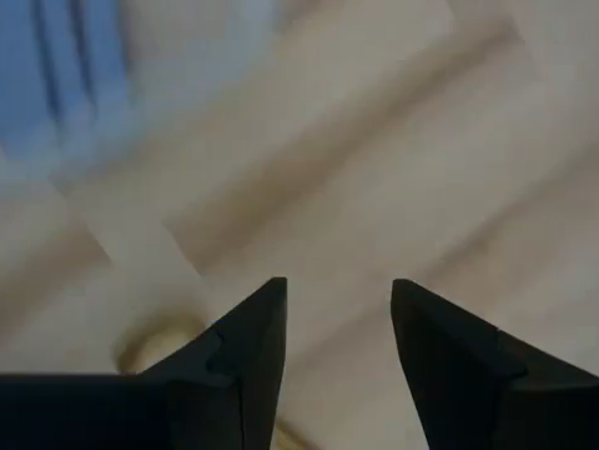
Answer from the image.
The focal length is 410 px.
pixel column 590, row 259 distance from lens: 22 cm
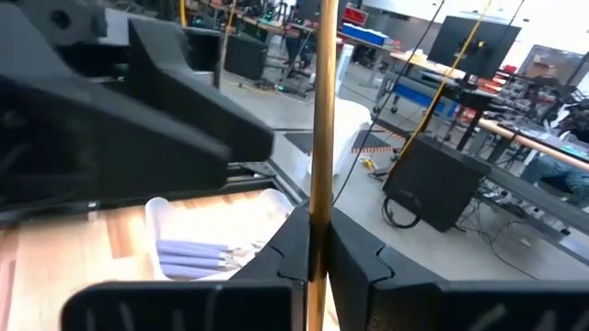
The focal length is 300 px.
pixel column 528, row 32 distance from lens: 356 cm
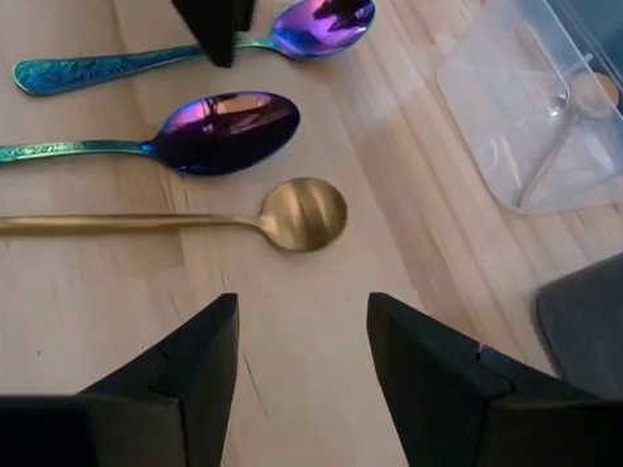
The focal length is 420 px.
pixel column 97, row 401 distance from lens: 3 cm
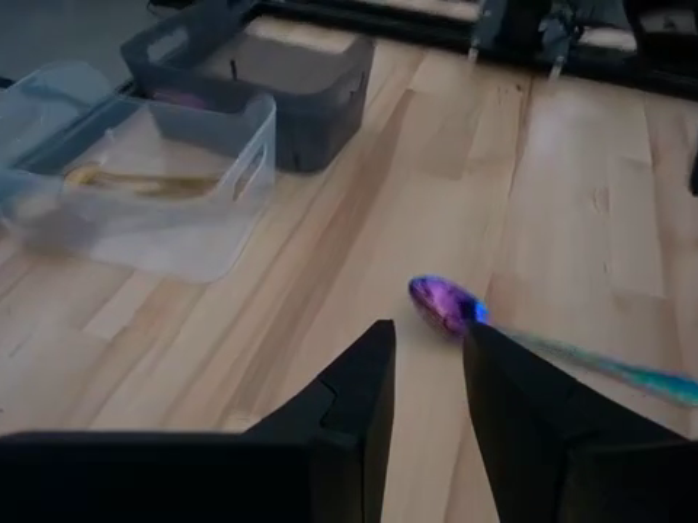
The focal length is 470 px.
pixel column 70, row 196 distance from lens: 32 cm
